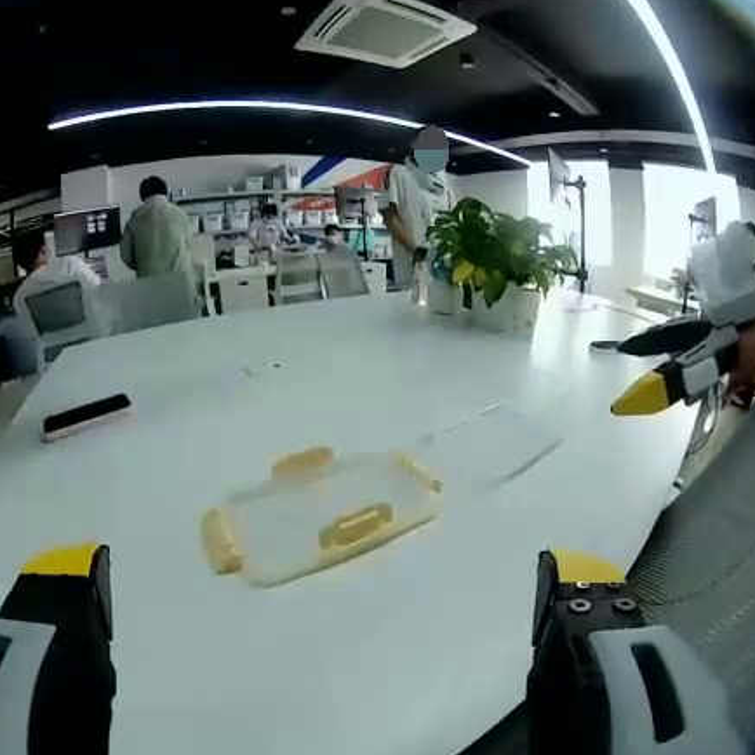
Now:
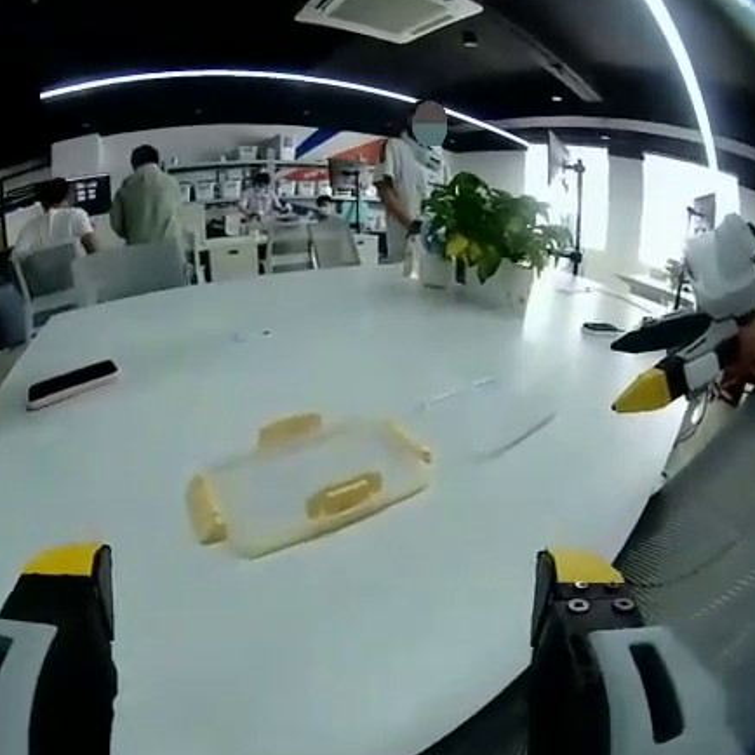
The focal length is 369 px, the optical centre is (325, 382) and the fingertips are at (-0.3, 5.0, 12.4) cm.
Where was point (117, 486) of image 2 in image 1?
[132, 517]
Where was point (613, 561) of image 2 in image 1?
[625, 574]
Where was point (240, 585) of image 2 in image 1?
[253, 613]
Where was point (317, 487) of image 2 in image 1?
[329, 519]
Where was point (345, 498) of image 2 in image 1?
[356, 529]
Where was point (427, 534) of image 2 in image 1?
[437, 562]
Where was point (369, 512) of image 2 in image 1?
[380, 542]
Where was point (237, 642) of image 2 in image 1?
[250, 668]
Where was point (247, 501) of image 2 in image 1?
[262, 534]
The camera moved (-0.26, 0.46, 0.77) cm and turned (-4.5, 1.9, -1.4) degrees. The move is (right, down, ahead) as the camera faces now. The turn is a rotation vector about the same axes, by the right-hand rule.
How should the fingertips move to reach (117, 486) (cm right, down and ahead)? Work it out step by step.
In image 1: (132, 517)
Lens distortion: too large to triangulate
Depth ≈ 28.2 cm
Right of the camera ≈ -18.5 cm
Down from the camera ≈ 9.2 cm
From the fingertips = (right, down, depth) − fingertips = (-18.5, 9.2, 28.2) − (-0.3, 5.0, 12.4) = (-18.2, 4.2, 15.8) cm
Would the fingertips close on that exact spot? no
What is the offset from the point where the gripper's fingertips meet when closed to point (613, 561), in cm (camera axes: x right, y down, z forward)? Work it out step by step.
In image 1: (625, 574)
Lens distortion: too large to triangulate
Depth ≈ 19.1 cm
Right of the camera ≈ 22.0 cm
Down from the camera ≈ 13.6 cm
From the fingertips = (right, down, depth) − fingertips = (22.0, 13.6, 19.1) − (-0.3, 5.0, 12.4) = (22.3, 8.6, 6.7) cm
Would the fingertips close on that exact spot? no
